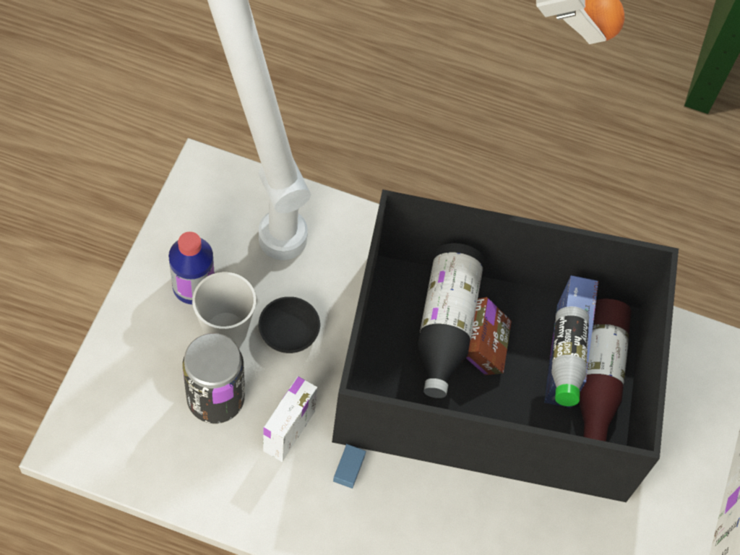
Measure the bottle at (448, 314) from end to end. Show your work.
Real size ≈ 21.6 cm
Endpoints: (433, 397), (462, 244)
Size in the image = √((462 − 433)² + (397 − 244)²) = 156 px
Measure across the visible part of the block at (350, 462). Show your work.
Real size ≈ 5.3 cm
Endpoints: (342, 484), (356, 447)
Size in the image = √((356 − 342)² + (484 − 447)²) = 40 px
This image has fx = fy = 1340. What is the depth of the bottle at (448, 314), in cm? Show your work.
Depth = focal length × real size ÷ size in the image = 1340 × 21.6 ÷ 156 = 185.5 cm
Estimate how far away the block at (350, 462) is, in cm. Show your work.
Depth = focal length × real size ÷ size in the image = 1340 × 5.3 ÷ 40 = 177.6 cm
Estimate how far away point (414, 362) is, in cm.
185.6
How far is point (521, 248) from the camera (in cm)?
183.9
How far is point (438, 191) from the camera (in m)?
2.823
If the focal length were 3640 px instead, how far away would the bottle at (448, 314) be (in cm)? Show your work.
Depth = focal length × real size ÷ size in the image = 3640 × 21.6 ÷ 156 = 504.0 cm
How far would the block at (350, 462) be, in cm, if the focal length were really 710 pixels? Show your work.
Depth = focal length × real size ÷ size in the image = 710 × 5.3 ÷ 40 = 94.1 cm
